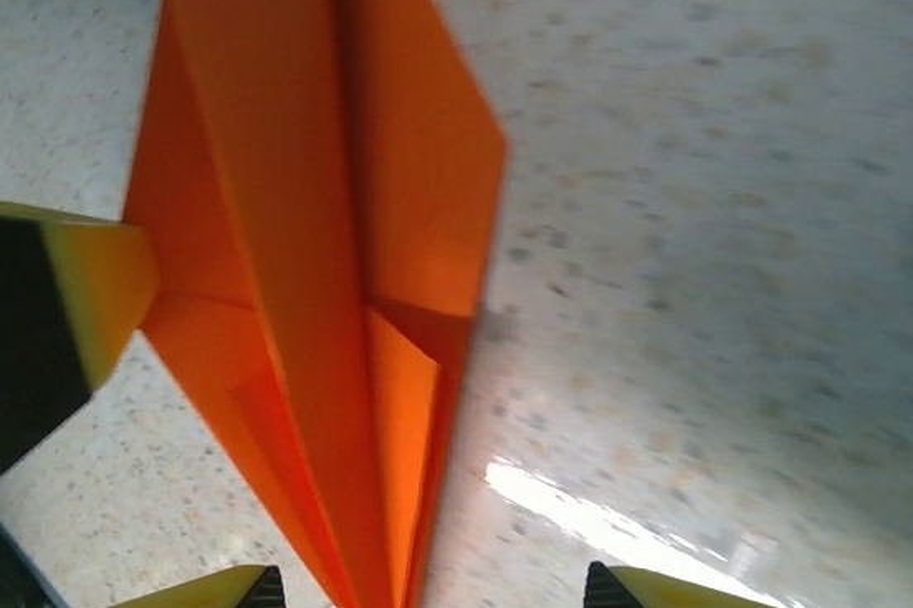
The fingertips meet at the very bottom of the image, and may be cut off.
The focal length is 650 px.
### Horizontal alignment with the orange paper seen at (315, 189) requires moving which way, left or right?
The answer is left.

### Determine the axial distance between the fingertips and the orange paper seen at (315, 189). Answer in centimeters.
7.6 cm forward.

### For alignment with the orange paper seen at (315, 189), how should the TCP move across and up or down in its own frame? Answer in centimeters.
It's 2.6 cm left and 4.2 cm up.

